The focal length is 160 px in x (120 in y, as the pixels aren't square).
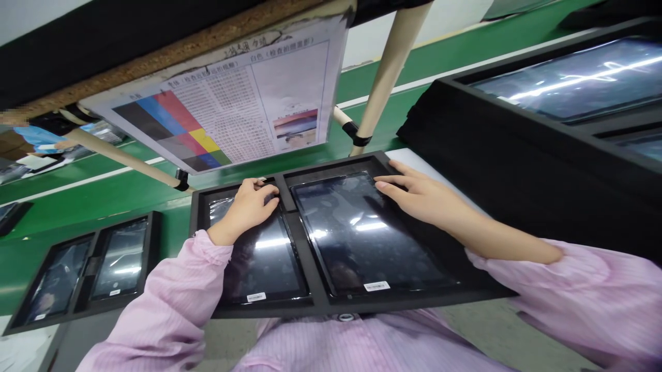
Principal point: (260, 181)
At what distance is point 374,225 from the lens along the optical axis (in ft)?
0.882

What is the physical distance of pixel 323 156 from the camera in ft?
1.914

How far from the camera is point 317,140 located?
0.320 metres

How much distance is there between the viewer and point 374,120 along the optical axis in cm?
29.4

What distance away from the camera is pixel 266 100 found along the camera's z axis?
225mm

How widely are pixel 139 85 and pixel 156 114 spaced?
0.042 metres

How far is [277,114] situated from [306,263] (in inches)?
12.36

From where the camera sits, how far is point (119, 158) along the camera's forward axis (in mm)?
321

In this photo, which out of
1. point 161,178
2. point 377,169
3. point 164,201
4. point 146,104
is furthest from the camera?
point 164,201

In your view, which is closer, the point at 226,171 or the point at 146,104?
the point at 146,104

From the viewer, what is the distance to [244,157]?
0.337 meters

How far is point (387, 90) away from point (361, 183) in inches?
7.80

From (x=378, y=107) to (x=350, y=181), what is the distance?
0.562ft

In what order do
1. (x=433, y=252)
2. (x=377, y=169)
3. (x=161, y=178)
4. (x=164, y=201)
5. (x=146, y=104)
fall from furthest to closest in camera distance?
(x=164, y=201)
(x=161, y=178)
(x=377, y=169)
(x=433, y=252)
(x=146, y=104)

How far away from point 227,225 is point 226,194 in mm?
170

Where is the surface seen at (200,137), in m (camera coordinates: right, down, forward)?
(-0.100, -0.097, 0.268)

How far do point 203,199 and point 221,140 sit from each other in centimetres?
21.8

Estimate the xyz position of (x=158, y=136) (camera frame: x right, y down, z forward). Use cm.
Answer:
(-16.0, -9.4, 25.2)

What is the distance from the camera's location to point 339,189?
0.318m

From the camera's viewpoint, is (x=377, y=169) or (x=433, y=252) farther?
(x=377, y=169)

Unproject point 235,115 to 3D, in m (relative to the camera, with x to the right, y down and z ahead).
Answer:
(-0.037, -0.130, 0.237)

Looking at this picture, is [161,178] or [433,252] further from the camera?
[161,178]

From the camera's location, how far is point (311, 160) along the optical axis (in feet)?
1.964
